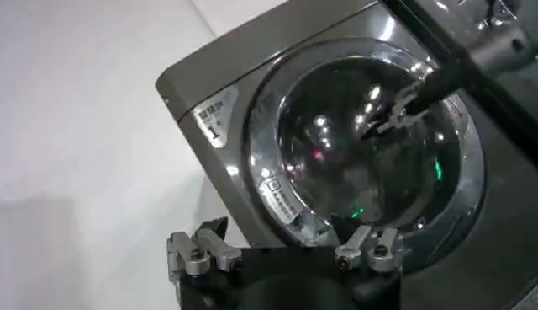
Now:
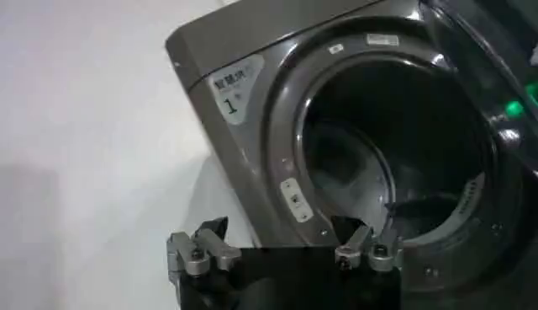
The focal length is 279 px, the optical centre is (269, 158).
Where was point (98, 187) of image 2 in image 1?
[110, 209]
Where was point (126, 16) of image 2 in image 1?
[119, 49]
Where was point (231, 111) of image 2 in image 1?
[215, 136]
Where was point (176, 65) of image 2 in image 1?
[166, 101]
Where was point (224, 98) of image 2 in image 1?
[208, 125]
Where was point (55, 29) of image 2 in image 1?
[56, 69]
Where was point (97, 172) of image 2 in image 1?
[108, 195]
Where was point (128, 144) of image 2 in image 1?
[132, 167]
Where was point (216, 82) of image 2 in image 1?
[200, 113]
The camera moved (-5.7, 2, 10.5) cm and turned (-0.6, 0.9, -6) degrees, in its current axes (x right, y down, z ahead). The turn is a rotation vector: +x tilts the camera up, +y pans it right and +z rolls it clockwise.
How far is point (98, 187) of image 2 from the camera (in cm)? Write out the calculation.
In image 1: (110, 209)
Lens distortion: small
With the camera's turn undone = (110, 209) rotated by (0.6, -0.9, 6) degrees = (100, 189)
Shift in x = 100 − 98 = 2 px, too small to triangulate
Depth by eye ≈ 119.2 cm
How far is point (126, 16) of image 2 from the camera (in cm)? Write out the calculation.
In image 1: (119, 49)
Lens distortion: small
With the camera's turn undone = (119, 49) rotated by (0.6, -0.9, 6) degrees = (125, 29)
Shift in y = 29 − 16 = 13 px
Pixels from centre = 29 − 158 = -129 px
Depth = (focal length × move down − pixels from centre × move ahead) / shift = (279 × 2 − (-129) × 10.5) / 13 = (558 − (-1354.5)) / 13 = 1912.5 / 13 = 147.1 cm
